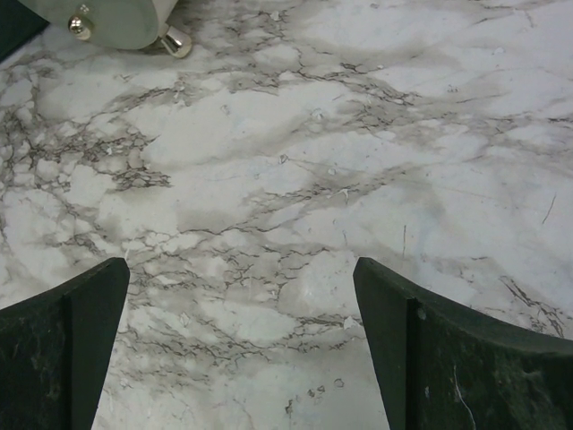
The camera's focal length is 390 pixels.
(1) Check which of the surface at (153, 73) and the surface at (349, 197) is farther from the camera.
Solution: surface at (153, 73)
(2) Would you say the surface at (221, 277) or the surface at (123, 107) is farther from the camera?
Solution: surface at (123, 107)
(3) Q: distance between the surface at (450, 239) and the surface at (349, 197) in inches? Just the number.
Solution: 2.8
